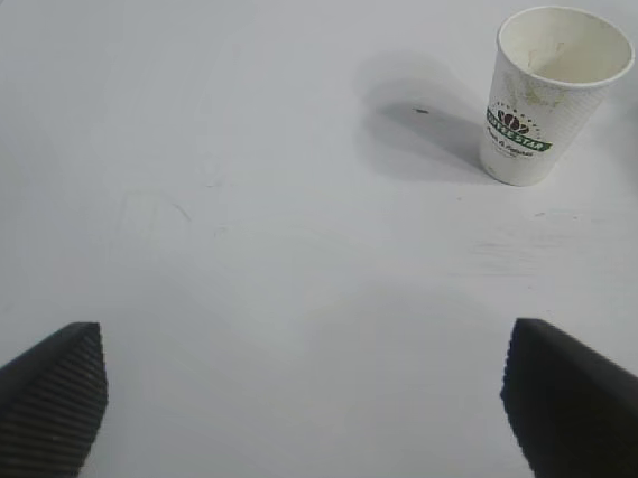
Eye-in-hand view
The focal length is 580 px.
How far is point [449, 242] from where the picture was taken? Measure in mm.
437 mm
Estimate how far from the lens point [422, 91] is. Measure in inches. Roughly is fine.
21 in
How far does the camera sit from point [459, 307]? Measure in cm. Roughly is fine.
41 cm
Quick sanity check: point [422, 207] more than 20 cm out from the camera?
Yep
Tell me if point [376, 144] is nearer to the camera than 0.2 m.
Nope
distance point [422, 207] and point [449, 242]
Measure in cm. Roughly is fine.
4 cm
